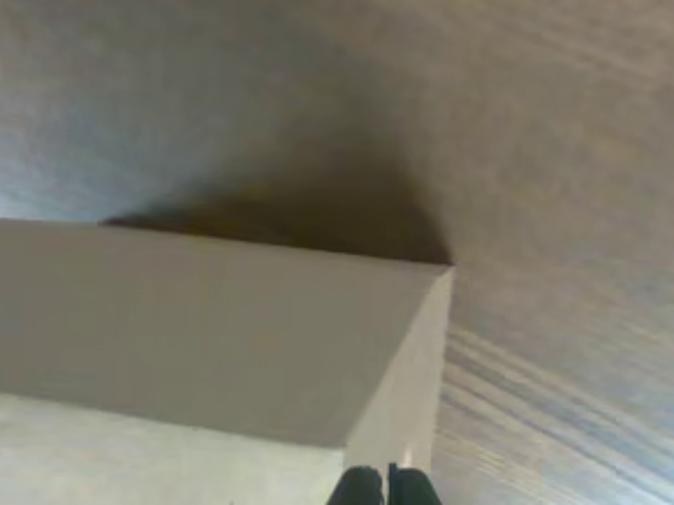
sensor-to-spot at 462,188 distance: 36.2 cm
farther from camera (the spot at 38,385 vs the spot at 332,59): the spot at 332,59
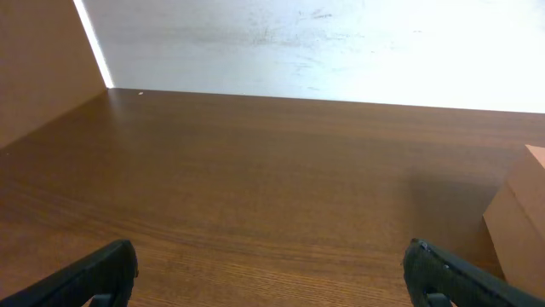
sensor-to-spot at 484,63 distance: 51.7 cm
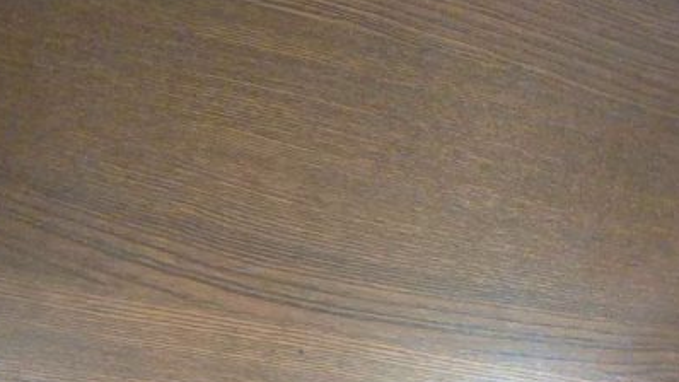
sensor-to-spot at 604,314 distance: 36.0 cm
